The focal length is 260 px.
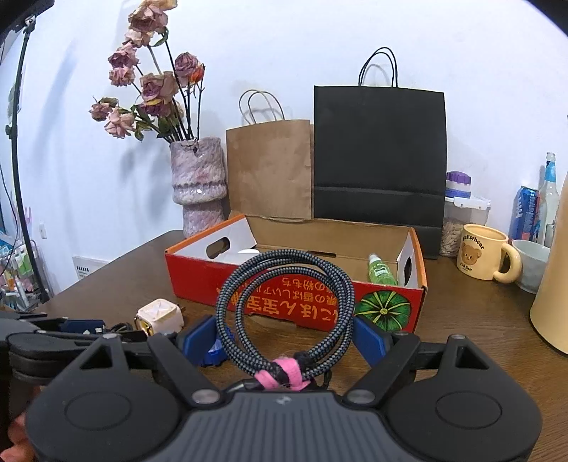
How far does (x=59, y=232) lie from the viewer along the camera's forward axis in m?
0.994

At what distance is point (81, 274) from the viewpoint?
1.027m

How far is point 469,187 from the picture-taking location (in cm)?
41.0

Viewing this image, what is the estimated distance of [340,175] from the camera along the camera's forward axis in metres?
0.469

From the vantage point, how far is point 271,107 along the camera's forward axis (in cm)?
55.6

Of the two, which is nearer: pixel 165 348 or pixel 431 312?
pixel 165 348

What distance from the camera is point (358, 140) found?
0.438 meters

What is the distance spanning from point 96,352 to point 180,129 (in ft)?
1.915

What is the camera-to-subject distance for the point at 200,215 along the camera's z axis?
59.0 centimetres

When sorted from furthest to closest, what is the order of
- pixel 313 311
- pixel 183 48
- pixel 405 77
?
pixel 183 48 > pixel 405 77 > pixel 313 311

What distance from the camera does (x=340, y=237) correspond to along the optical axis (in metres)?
0.476

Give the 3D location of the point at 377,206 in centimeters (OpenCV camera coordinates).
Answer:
(17.4, -9.5, 46.8)

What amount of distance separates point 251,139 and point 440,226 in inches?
17.29

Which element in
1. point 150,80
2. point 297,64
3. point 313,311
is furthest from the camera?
point 297,64

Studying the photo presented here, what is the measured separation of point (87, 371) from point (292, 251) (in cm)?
13.2

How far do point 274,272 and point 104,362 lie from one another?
0.376 ft

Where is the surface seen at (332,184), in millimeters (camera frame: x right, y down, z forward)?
(89, -136, 479)

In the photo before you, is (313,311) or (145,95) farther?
(145,95)

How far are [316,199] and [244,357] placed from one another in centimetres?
41.6

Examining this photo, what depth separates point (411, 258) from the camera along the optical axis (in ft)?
1.125

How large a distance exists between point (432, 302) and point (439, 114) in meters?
0.332

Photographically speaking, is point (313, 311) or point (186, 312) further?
point (186, 312)

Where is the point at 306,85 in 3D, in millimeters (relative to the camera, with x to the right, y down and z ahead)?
(51, -395, 514)
